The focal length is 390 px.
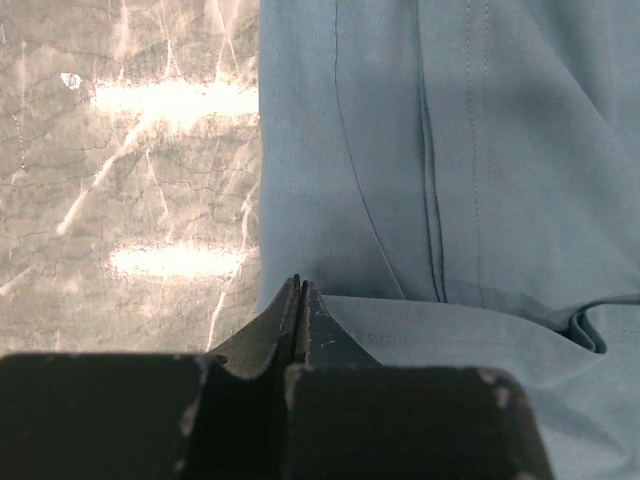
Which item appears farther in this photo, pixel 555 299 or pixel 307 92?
pixel 555 299

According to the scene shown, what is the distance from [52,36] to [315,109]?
108mm

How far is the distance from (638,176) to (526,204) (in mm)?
50

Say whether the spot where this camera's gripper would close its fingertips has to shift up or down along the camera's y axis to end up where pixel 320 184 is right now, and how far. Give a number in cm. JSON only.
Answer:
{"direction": "up", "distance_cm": 4.2}

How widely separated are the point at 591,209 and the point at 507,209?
3.9 centimetres

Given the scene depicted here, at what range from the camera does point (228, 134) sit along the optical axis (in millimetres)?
167

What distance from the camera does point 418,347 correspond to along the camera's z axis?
0.589 ft

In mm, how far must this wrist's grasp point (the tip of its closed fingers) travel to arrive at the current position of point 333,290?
31

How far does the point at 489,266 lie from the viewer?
0.18 metres

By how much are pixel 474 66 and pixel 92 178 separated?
6.63 inches

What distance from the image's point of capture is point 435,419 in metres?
0.03

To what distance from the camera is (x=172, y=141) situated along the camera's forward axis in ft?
0.55

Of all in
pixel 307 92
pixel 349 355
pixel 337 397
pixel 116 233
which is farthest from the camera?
pixel 116 233

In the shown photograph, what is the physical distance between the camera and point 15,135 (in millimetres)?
163

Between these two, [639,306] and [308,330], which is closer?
[308,330]

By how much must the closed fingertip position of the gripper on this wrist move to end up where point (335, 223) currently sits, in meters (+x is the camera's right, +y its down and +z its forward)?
(0.013, -0.026, 0.020)

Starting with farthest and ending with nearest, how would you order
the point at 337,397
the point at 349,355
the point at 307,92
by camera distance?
the point at 307,92 > the point at 349,355 > the point at 337,397

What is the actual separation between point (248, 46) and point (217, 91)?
0.072ft

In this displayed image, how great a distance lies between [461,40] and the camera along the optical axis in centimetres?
15.5

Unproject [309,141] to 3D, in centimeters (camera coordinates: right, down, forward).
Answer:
(-0.4, -4.2, 16.1)

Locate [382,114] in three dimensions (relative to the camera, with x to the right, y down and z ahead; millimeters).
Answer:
(27, -53, 163)

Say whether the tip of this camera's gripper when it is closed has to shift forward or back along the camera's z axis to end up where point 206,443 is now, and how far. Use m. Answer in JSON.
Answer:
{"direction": "back", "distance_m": 0.111}

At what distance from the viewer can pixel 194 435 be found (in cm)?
3.5

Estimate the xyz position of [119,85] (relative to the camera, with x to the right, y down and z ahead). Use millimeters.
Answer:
(-82, -65, 160)

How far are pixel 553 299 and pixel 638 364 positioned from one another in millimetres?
62

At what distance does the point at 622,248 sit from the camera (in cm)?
18.0
